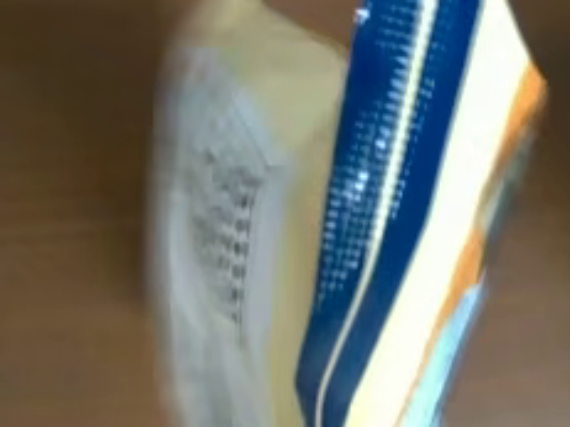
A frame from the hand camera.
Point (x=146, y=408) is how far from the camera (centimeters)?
31.5cm or so.
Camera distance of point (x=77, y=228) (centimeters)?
Estimated at 32.1cm.
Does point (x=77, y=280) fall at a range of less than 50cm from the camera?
Yes
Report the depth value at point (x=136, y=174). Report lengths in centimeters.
Somewhere near 32.4cm.
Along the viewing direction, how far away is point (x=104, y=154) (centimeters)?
Around 32.4cm.
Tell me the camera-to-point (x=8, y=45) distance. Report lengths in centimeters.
Somewhere near 32.7cm.
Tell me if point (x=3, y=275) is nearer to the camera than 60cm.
Yes
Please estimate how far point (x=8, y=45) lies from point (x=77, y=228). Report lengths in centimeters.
Looks like 7.9cm.
